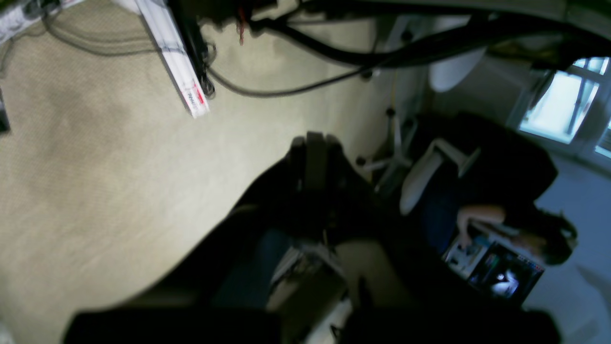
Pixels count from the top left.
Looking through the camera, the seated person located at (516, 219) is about 1.35 metres away.
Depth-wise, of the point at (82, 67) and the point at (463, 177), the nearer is the point at (82, 67).
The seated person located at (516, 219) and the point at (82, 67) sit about 1.83 metres from each other.
